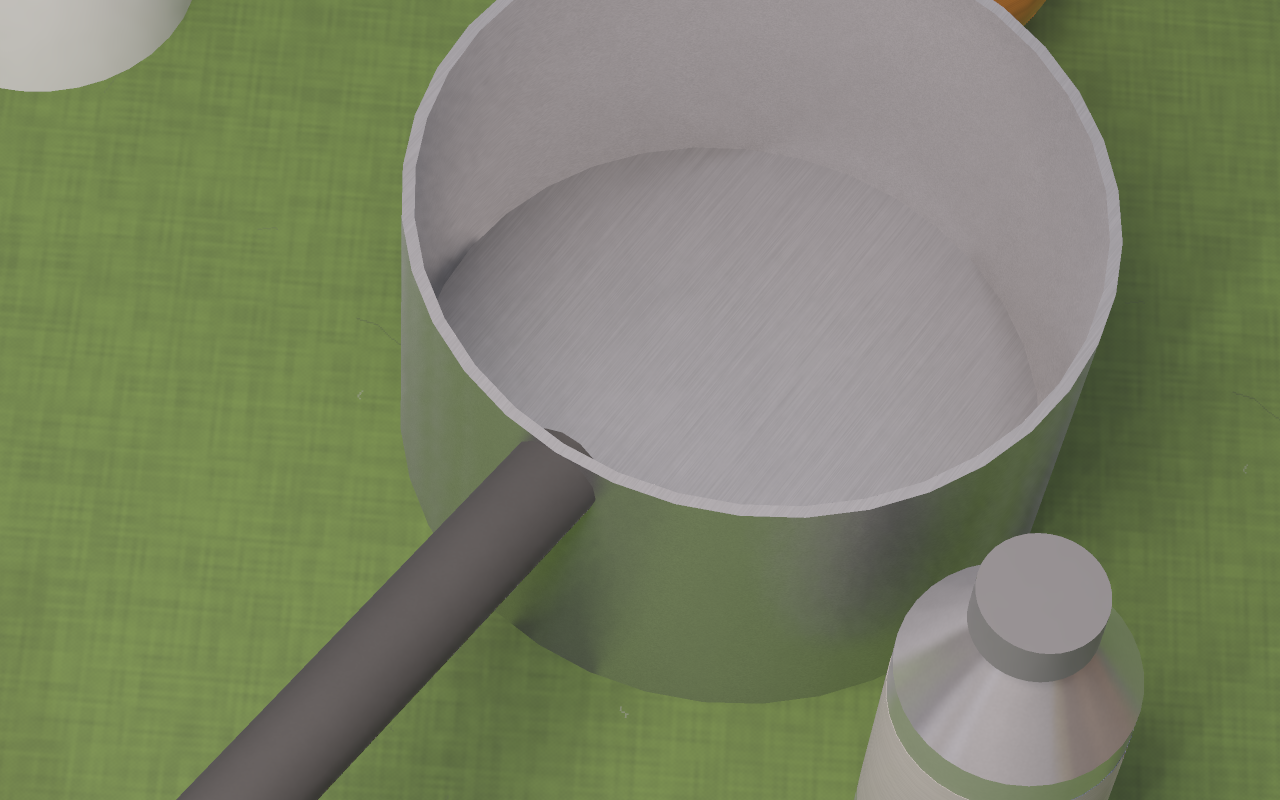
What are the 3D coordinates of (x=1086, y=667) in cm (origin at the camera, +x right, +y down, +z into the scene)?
(9.8, 5.9, 96.1)

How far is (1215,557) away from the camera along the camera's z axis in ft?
3.60

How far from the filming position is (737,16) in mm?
1101

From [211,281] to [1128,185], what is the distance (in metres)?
0.24

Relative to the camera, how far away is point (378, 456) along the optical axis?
3.595 ft

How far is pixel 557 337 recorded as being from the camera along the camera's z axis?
111.3cm

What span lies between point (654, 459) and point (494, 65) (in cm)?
10.8

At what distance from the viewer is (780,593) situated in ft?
3.34

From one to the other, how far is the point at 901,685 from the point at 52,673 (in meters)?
0.21

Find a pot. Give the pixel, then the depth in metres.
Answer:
(716,347), 1.115 metres

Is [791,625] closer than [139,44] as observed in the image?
Yes

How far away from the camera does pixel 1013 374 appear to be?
111.8cm

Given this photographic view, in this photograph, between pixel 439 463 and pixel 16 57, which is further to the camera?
pixel 16 57

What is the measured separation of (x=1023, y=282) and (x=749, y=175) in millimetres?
81

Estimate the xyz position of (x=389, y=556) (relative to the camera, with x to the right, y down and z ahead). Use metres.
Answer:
(-0.062, 0.039, 1.081)

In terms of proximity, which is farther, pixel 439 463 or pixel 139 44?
pixel 139 44

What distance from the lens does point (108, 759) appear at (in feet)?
3.43

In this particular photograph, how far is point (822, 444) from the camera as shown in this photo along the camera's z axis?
1103 mm
